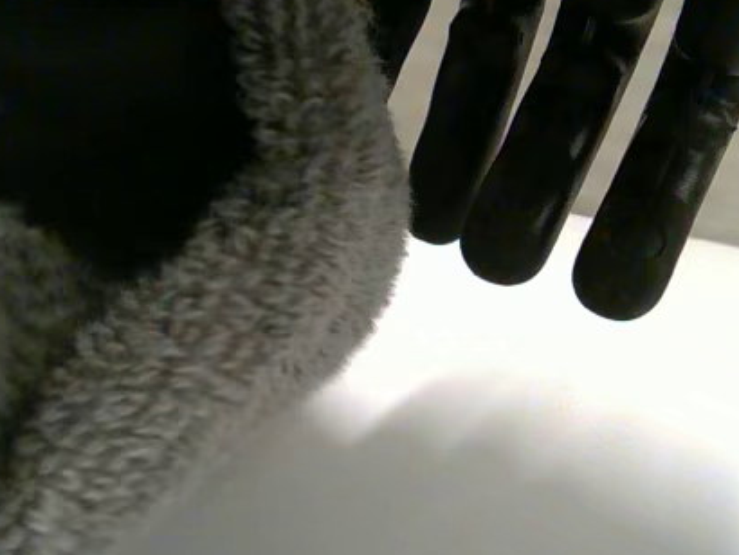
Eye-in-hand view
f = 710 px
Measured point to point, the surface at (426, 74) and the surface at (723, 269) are 30 centimeters apart.
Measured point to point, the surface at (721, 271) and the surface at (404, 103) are 31 centimeters apart.
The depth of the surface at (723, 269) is 44 centimeters.
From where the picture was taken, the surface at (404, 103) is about 62 centimeters away.
